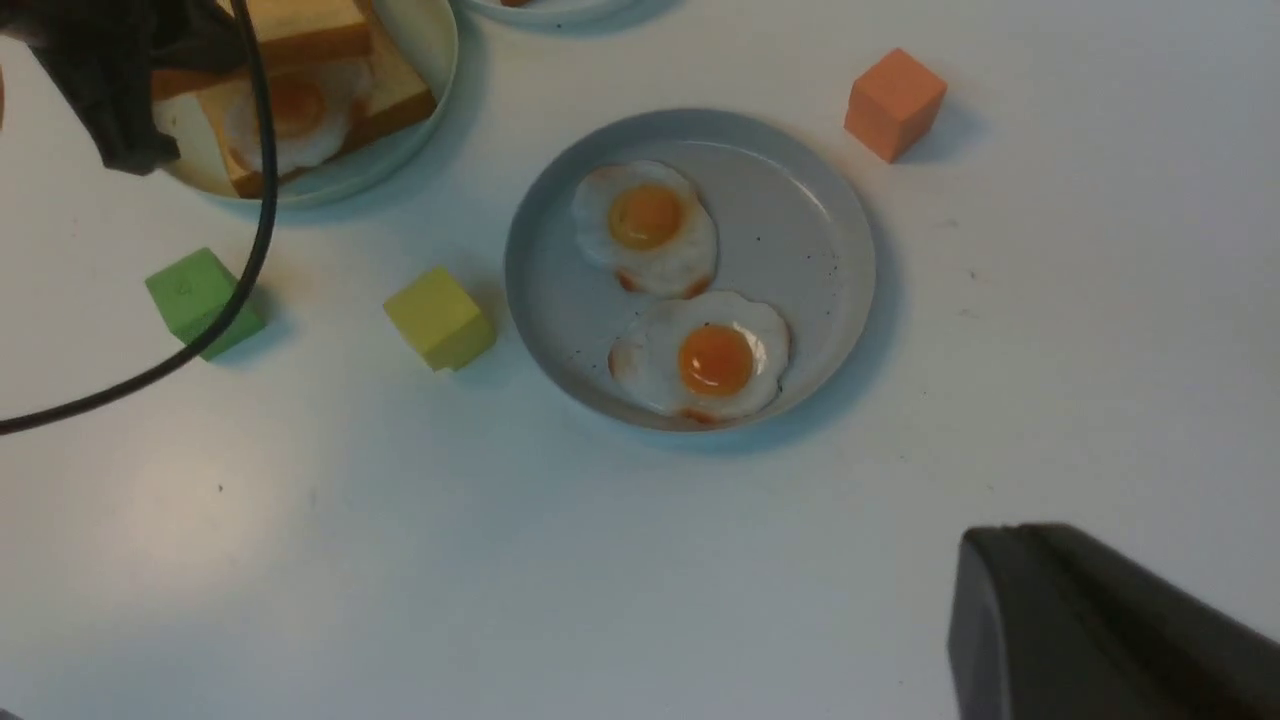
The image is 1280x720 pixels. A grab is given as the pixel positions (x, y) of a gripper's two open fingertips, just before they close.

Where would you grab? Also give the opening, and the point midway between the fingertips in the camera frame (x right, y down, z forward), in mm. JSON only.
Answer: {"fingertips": [[846, 80], [938, 155]], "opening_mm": 68, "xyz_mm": [127, -141, 496]}

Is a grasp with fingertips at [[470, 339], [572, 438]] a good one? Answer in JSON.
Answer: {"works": false, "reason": "finger_hits_object"}

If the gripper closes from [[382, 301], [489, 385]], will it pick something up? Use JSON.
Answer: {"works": true}

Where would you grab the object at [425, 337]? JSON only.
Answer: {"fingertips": [[396, 367], [492, 300]]}

